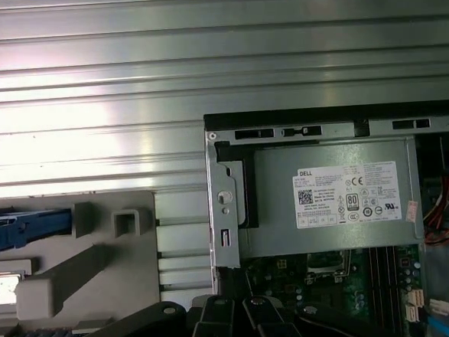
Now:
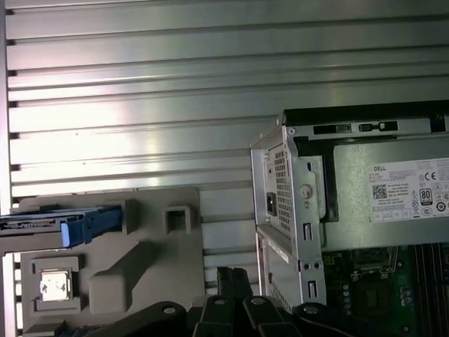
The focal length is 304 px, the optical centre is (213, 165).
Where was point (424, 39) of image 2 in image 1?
[383, 41]
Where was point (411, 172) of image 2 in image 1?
[338, 177]
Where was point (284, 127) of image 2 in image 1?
[205, 132]
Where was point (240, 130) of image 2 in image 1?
[196, 133]
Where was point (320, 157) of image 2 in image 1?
[239, 162]
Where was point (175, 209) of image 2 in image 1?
[125, 212]
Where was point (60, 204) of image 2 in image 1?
[15, 207]
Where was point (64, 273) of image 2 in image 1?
[17, 276]
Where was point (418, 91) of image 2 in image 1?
[377, 93]
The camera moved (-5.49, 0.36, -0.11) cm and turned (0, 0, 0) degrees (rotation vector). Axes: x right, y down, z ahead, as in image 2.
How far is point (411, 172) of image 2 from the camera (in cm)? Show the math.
In image 1: (338, 177)
Lens distortion: small
With the camera's turn undone = (338, 177) rotated by (0, 0, 0) degrees = (338, 177)
Parallax in x = 338 - 411 = -73 px
Pixels from centre = 338 - 213 = 125 px
Depth = (focal length * move right - pixels from centre * move ahead) / parallax = (304 * (-5.49) - 125 * (-0.11)) / (-73) = (-1668.96 - (-13.75)) / (-73) = -1655.21 / (-73) = 22.7 cm
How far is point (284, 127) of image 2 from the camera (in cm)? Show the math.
In image 1: (205, 132)
Lens distortion: small
With the camera's turn undone = (205, 132) rotated by (0, 0, 0) degrees = (205, 132)
Parallax in x = 205 - 284 = -79 px
Pixels from centre = 205 - 213 = -8 px
Depth = (focal length * move right - pixels from centre * move ahead) / parallax = (304 * (-5.49) - (-8) * (-0.11)) / (-79) = (-1668.96 - 0.88) / (-79) = -1669.84 / (-79) = 21.1 cm
